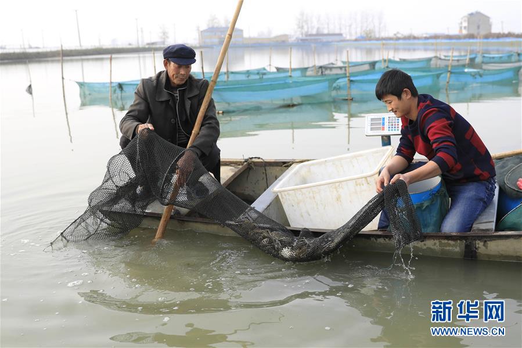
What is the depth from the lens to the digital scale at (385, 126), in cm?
450.8
